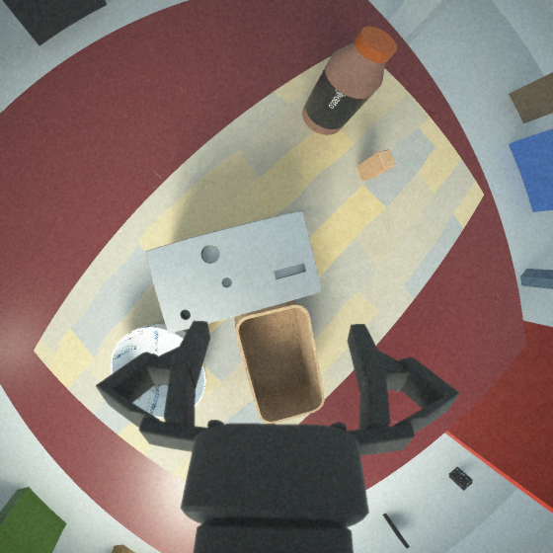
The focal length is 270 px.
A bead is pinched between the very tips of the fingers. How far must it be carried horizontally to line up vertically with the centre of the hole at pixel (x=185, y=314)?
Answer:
About 0.056 m.
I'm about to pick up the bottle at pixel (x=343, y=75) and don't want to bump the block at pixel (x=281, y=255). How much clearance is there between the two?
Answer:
About 0.112 m.
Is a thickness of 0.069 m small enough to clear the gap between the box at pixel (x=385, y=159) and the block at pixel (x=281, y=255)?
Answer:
Yes.
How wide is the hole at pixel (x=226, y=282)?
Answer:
About 0.007 m.
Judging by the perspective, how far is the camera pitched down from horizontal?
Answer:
About 80°.
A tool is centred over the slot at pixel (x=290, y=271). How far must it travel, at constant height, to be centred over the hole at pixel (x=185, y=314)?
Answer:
About 0.082 m.
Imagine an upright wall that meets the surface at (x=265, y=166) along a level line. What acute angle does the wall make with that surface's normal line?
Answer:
About 0°.
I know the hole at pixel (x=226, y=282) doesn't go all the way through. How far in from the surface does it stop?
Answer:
About 0.007 m.
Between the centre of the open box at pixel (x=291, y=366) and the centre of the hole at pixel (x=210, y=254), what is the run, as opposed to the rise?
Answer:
About 0.111 m.
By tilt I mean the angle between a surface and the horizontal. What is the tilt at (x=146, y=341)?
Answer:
About 0°.
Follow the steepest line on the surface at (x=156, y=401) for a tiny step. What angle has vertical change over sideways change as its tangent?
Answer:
About 79°.
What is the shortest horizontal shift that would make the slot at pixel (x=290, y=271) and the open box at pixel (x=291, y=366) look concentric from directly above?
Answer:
About 0.083 m.
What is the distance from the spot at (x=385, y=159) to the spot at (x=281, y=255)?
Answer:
About 0.146 m.
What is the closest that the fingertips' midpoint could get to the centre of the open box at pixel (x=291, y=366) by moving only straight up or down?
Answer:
About 0.060 m.
